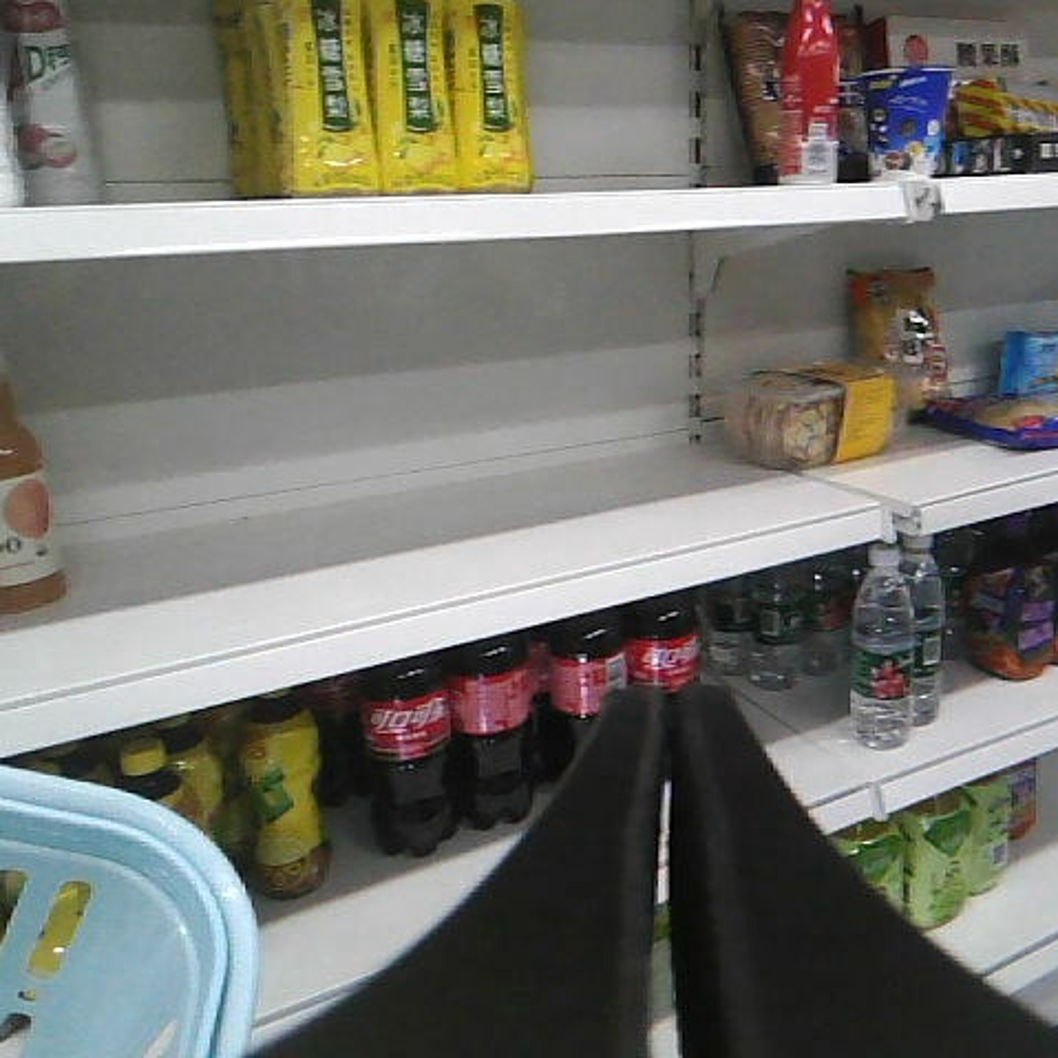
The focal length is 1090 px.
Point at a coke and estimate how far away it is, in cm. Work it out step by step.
Position in the image: (403, 692)
Opposite edges: (372, 761), (447, 753)
Size in the image = √((447 - 372)² + (761 - 753)²) = 75 px
Physical size ≈ 6.5 cm
Depth = focal length × physical size / size in the image = 1090 × 6.5 / 75 = 94.5 cm
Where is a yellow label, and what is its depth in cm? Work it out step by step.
Position in the image: (491, 73)
Opposite edges: (453, 96), (524, 93)
Size in the image = √((524 - 453)² + (96 - 93)²) = 71 px
Physical size ≈ 5.5 cm
Depth = focal length × physical size / size in the image = 1090 × 5.5 / 71 = 84.4 cm
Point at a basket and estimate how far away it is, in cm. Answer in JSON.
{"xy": [109, 919], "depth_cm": 29.4}
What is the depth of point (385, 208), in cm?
72.2
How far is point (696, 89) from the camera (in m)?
1.197
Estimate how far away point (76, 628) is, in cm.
79.7
